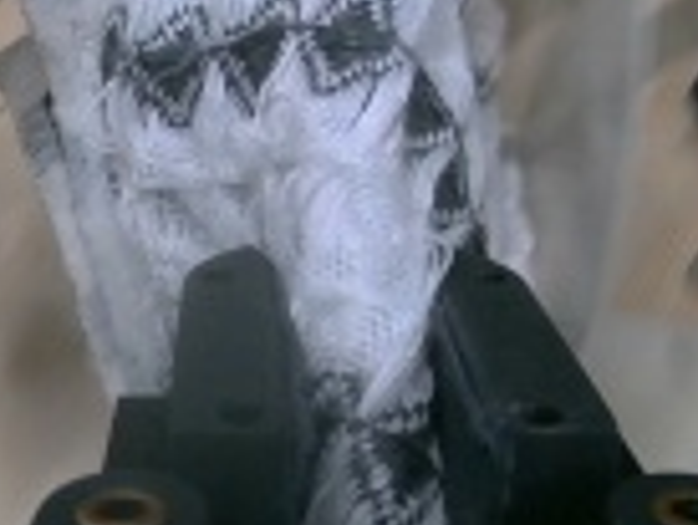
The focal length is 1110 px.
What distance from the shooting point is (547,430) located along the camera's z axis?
0.079m

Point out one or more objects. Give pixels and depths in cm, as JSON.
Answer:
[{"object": "white cloth", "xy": [277, 43], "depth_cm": 10.1}]

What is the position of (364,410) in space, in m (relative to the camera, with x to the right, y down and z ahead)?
(0.001, 0.012, 0.093)

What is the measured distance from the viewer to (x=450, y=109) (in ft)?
0.344

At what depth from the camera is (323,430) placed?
93 millimetres

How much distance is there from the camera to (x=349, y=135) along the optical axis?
0.098 metres

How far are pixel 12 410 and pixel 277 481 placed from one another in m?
0.176

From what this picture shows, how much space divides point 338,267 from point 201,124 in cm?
2.0

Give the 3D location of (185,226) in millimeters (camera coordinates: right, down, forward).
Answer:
(-16, -3, 105)

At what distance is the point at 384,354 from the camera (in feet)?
0.309

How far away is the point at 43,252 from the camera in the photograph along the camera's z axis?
261mm

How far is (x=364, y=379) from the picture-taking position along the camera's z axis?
9.3cm

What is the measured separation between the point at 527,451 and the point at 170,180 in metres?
0.044

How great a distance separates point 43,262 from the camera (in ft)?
0.852
